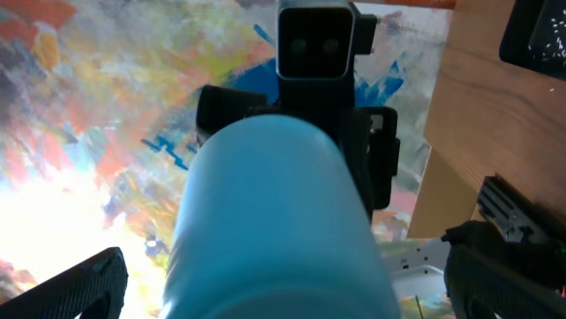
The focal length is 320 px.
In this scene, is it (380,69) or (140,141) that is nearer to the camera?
(380,69)

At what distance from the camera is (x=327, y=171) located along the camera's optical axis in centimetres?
9.6

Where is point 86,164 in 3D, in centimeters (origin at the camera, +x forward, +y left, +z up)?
(103.3, 64.5, -1.7)

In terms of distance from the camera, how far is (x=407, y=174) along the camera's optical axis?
1.013 m

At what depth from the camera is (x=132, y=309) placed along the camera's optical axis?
53.33 inches

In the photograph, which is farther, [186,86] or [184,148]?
[184,148]

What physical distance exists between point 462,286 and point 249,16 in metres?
0.851

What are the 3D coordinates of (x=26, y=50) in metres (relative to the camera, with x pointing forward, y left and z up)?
(0.875, 0.718, 0.306)

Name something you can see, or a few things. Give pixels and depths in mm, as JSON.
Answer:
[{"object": "wooden tabletop", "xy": [482, 128], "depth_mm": 646}, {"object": "pale blue bowl", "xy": [280, 236], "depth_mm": 65}, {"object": "black tray", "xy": [521, 45], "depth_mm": 524}]

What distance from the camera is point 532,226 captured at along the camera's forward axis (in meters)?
0.471

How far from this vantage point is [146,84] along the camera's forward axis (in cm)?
90.8

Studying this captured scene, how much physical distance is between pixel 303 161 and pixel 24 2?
1.082 metres

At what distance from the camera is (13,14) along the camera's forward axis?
0.836 metres

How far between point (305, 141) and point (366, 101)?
85.1 cm

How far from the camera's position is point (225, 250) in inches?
2.60

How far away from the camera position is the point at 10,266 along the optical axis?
4.095 feet

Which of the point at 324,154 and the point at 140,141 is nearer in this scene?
the point at 324,154

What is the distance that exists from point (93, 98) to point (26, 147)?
0.309 metres
